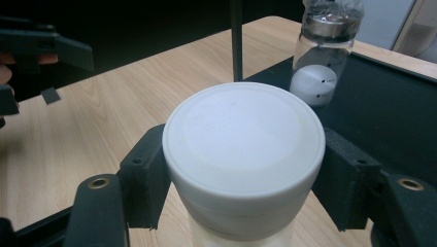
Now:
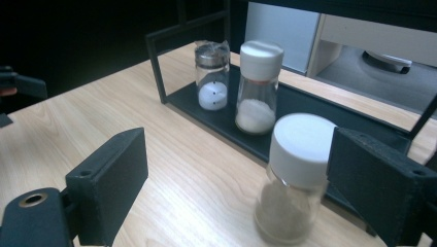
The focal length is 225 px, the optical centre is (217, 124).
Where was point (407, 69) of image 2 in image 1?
out of view
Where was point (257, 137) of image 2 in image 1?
hidden
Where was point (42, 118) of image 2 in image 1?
[91, 97]
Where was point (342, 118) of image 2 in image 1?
out of view
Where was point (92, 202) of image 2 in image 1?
on the gripper
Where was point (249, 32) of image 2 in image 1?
hidden
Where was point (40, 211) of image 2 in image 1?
on the gripper
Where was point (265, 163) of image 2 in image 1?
hidden
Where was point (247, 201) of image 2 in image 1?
out of view
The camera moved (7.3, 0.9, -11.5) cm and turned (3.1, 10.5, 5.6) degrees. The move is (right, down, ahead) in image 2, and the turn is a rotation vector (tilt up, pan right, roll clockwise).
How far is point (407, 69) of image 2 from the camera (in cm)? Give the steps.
In image 1: out of view, so can't triangulate
Estimated depth ≈ 184.0 cm
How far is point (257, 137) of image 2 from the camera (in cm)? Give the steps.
In image 1: hidden, so can't triangulate
Estimated depth ≈ 36.2 cm
